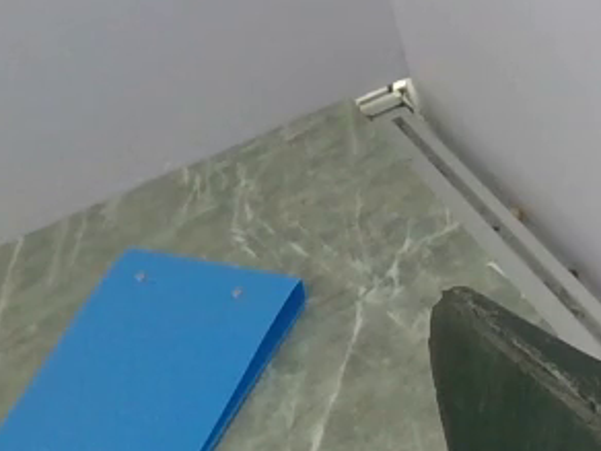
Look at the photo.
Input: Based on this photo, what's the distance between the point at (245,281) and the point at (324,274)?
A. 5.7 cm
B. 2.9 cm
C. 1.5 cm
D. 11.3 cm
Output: A.
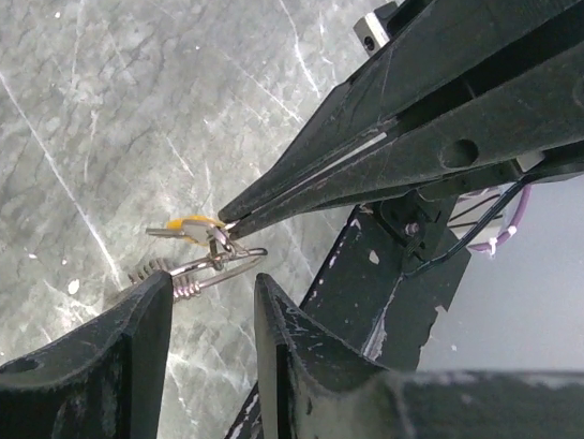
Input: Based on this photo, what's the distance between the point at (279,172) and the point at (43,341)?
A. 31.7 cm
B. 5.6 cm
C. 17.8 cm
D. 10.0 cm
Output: C.
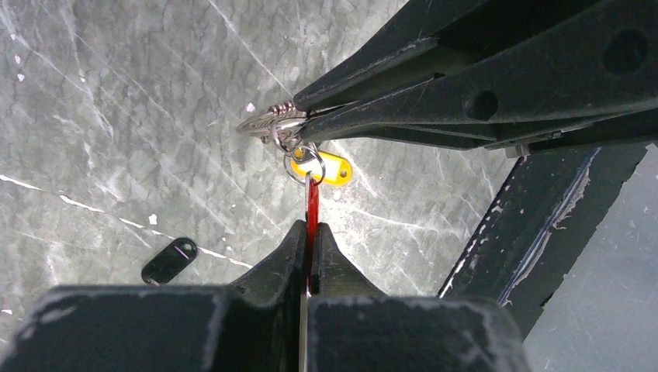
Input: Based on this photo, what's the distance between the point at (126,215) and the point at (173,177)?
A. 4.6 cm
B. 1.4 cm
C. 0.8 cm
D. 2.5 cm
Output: A.
